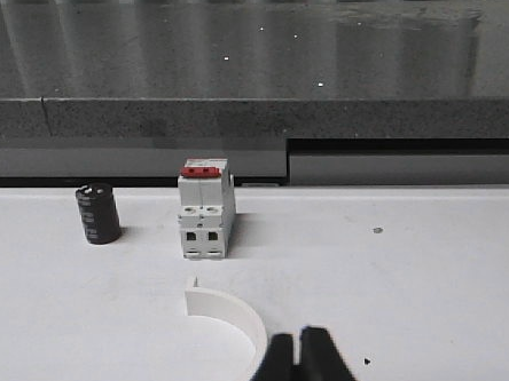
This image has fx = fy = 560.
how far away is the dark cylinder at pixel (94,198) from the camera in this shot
About 470 mm.
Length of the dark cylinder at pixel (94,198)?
52 mm.
